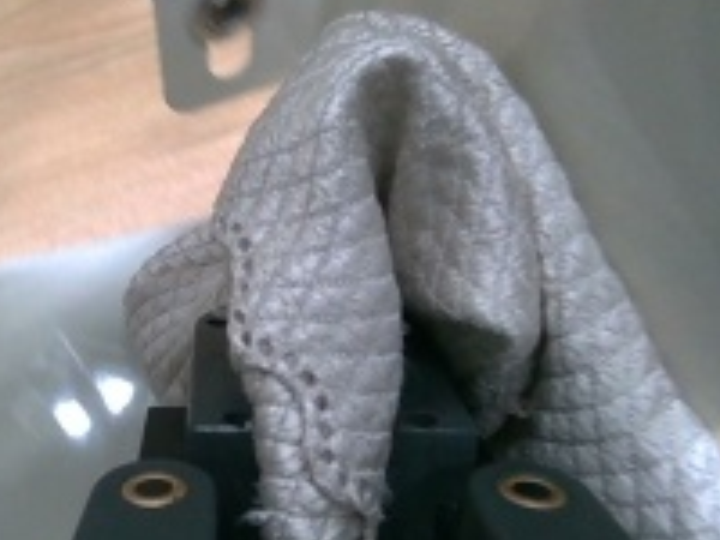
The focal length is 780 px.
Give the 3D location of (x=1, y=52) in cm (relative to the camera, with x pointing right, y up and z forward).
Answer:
(-6.9, 4.2, 14.3)

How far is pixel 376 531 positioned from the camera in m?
0.079

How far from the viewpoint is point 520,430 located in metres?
0.096

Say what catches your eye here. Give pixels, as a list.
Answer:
- grey quilted cloth [394,253]

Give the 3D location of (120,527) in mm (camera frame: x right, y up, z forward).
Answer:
(-20, -21, 61)

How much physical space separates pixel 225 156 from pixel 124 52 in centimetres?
3.1

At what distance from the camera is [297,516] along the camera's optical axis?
75 millimetres

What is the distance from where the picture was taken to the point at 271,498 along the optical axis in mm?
75

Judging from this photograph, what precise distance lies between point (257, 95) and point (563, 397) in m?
0.082

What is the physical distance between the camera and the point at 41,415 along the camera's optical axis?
0.365ft

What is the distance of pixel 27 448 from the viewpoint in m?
0.109

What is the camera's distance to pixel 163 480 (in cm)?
6.9

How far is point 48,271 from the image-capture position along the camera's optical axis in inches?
4.83

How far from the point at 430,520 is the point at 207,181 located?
0.077m
